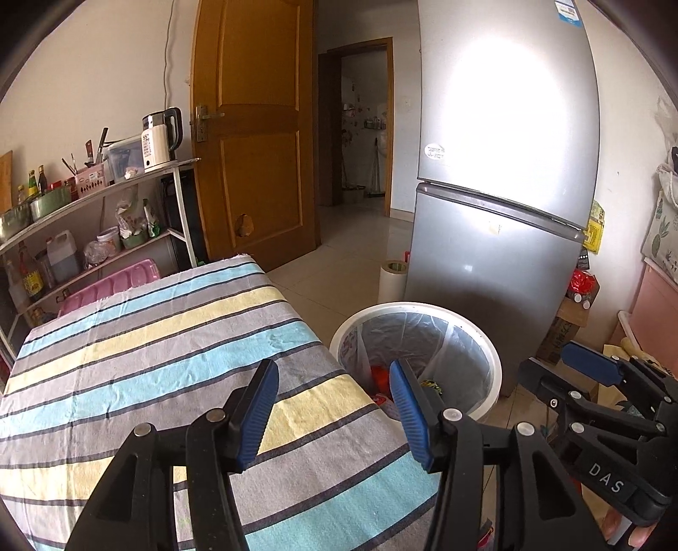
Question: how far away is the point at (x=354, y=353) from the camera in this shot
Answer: 16.2 inches

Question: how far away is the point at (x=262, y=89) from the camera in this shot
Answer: 38.7 inches

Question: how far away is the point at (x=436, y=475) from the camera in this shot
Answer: 6.2 inches

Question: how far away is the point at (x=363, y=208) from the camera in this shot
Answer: 111.6 inches

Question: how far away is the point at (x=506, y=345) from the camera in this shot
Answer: 25.1 inches

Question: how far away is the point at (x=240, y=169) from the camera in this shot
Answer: 44.3 inches

